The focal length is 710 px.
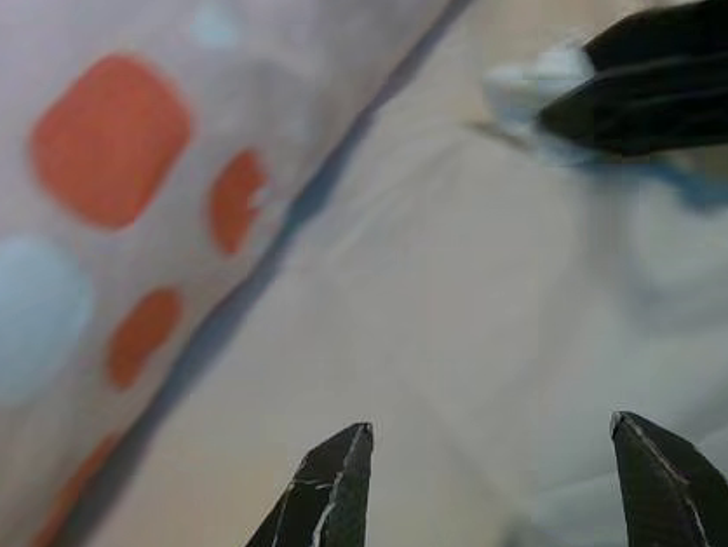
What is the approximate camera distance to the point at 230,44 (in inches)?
6.22

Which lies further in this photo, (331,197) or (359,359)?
(331,197)

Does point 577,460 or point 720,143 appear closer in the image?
point 577,460

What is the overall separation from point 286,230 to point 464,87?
0.092m

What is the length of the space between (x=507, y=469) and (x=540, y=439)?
0.037ft

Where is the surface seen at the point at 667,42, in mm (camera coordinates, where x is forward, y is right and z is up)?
(217, 94, 72)

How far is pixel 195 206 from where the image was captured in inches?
5.81

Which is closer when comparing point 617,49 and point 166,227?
point 166,227

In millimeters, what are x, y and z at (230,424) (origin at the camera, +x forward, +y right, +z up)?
(169, -31, -36)

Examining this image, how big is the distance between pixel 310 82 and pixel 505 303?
7.5 cm

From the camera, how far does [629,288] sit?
0.187 meters

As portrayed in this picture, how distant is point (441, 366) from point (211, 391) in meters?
0.057

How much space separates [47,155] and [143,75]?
2.6 cm

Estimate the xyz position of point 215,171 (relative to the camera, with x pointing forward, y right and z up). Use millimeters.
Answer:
(151, -30, 21)

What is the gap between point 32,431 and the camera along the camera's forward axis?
118 millimetres

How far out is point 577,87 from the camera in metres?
0.230

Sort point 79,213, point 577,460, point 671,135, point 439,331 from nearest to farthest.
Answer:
point 79,213, point 577,460, point 439,331, point 671,135

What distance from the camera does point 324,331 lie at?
18.7 centimetres

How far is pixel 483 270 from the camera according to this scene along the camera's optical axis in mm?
196

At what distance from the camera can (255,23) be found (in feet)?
0.541

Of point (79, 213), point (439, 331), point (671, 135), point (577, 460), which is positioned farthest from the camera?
point (671, 135)

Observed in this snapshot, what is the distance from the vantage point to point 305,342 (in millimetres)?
185

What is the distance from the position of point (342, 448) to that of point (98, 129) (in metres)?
0.074
